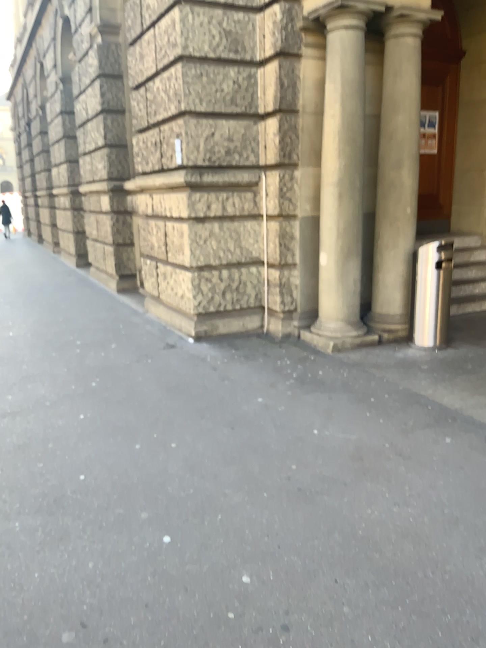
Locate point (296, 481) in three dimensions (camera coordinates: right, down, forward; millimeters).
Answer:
(299, 904, 2988)

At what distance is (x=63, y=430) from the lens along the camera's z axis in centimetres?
367

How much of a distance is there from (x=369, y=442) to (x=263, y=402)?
96 cm

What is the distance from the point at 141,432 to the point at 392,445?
1.62 meters

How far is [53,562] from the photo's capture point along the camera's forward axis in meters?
2.35

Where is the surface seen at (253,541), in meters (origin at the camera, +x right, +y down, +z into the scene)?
(0.05, 1.02, 2.47)

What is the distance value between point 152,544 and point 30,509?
0.74 metres

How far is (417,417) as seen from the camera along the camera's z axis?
3.76 meters

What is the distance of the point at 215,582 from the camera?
221 centimetres

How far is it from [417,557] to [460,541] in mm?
244

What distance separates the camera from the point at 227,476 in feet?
10.0

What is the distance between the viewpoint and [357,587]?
7.15 ft

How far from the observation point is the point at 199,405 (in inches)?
161

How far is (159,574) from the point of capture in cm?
226

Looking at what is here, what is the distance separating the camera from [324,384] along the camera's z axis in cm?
446

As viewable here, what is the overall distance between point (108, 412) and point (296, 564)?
2.07m

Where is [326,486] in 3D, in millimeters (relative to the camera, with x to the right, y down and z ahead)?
(457, 914, 2932)
